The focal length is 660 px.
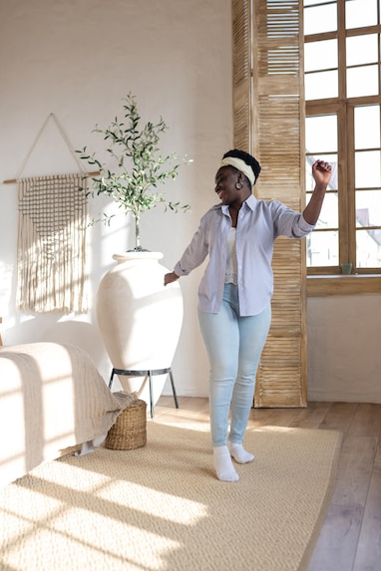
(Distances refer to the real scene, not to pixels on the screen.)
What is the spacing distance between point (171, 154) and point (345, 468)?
2634mm

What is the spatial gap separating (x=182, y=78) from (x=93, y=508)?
326 cm

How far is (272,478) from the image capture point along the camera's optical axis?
268 centimetres

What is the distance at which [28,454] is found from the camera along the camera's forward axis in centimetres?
264

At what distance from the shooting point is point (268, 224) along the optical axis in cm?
281

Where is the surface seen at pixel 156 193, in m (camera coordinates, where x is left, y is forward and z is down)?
(0.25, 4.68, -0.66)

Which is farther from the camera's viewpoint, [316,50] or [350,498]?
[316,50]

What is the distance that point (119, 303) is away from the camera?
151 inches

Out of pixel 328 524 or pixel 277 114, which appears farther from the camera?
pixel 277 114

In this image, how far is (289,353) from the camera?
4231 millimetres

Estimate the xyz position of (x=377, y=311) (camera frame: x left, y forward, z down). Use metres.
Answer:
(-1.26, 4.41, 0.17)

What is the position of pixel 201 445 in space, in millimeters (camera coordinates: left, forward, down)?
(-57, 3258, 797)

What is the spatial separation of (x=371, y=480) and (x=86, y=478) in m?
1.18

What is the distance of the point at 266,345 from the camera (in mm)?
4231

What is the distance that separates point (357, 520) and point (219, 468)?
0.63m

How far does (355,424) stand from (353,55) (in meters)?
2.60

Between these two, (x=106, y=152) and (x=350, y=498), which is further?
(x=106, y=152)

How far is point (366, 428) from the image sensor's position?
143 inches

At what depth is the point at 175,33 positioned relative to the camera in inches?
185

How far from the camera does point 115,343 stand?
3886 millimetres

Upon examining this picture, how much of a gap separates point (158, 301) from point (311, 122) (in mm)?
1902
